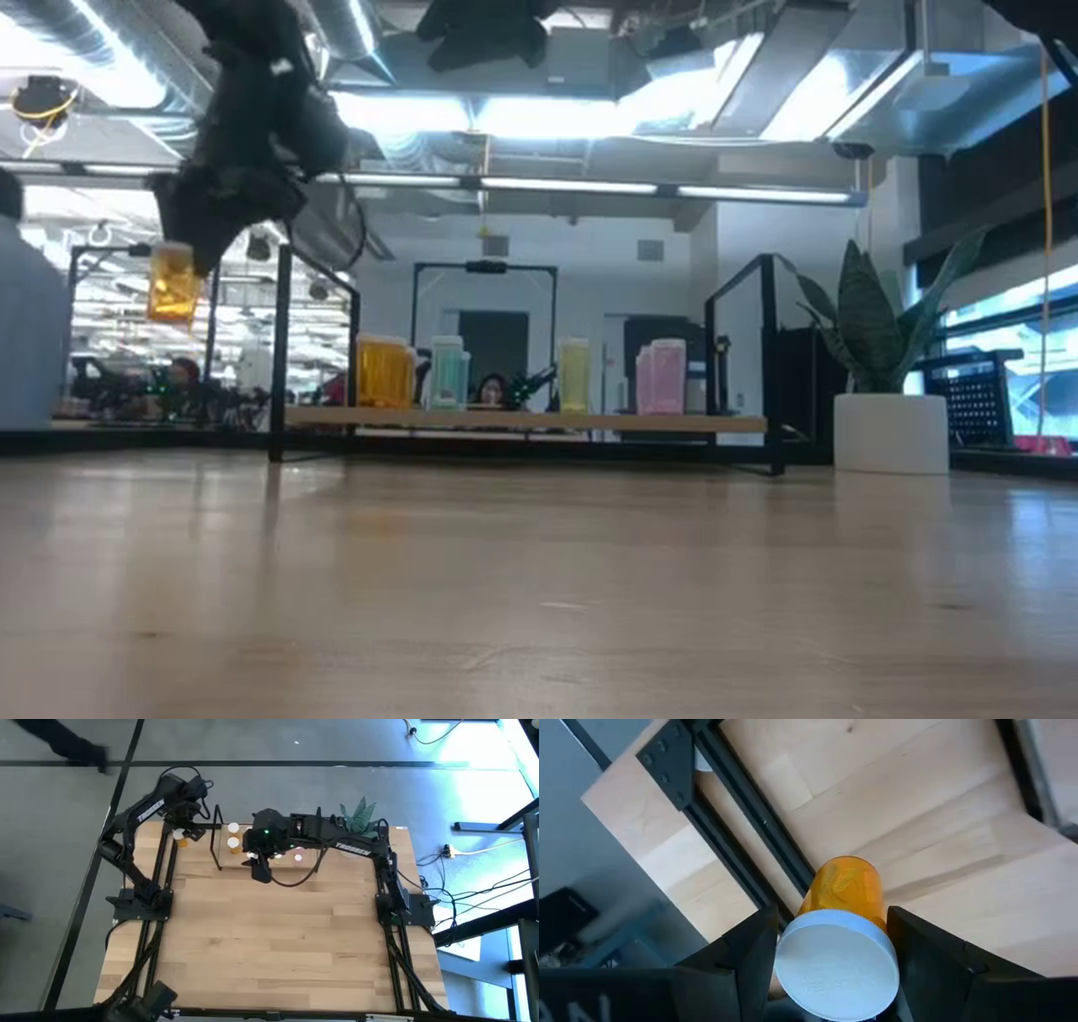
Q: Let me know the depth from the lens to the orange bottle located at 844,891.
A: 4.5 inches
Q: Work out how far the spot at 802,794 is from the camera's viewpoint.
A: 10.1 inches
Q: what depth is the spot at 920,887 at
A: 10.9 inches
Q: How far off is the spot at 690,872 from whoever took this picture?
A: 12.9 inches
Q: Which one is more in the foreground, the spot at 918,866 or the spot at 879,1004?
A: The spot at 879,1004
